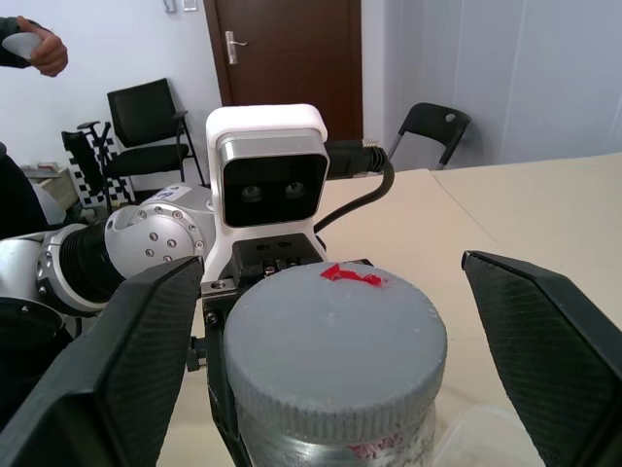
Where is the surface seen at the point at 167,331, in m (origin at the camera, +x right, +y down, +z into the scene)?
(-0.028, 0.020, 0.076)

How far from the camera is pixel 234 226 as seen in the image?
0.171m

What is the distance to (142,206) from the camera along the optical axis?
0.239m

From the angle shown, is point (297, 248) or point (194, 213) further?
point (194, 213)

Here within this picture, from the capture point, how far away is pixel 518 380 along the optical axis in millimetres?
78

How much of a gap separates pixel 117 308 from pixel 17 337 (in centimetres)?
26.0

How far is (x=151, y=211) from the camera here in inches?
9.37

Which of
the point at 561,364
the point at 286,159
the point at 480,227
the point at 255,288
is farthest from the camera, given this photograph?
the point at 480,227

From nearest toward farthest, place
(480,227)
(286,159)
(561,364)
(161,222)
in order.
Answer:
(561,364)
(286,159)
(161,222)
(480,227)

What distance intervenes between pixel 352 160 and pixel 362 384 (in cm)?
12.3

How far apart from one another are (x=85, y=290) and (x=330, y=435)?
247 mm

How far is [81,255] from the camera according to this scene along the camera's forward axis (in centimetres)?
25.2

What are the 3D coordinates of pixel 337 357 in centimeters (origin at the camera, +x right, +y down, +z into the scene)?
(0.6, 2.5, 7.6)

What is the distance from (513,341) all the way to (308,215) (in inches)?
4.46

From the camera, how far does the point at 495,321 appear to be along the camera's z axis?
86 millimetres

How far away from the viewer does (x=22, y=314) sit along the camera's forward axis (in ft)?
0.836

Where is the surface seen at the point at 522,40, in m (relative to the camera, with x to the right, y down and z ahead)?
(0.544, -0.479, 0.959)

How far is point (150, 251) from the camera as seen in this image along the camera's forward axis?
0.245 meters

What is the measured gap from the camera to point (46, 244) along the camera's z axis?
0.848 feet

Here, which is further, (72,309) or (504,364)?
(72,309)

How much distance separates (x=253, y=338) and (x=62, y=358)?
3.6 centimetres

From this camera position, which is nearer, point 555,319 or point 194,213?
point 555,319
